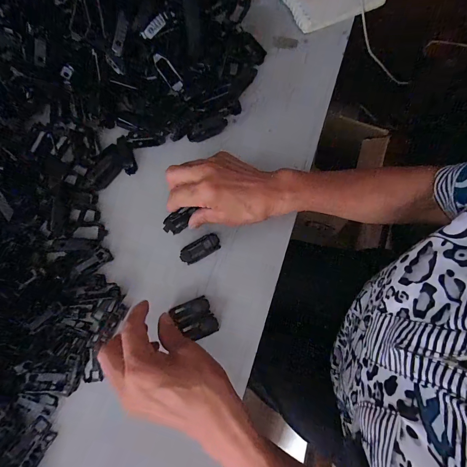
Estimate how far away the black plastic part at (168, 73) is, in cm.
36.1
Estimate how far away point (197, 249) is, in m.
0.35
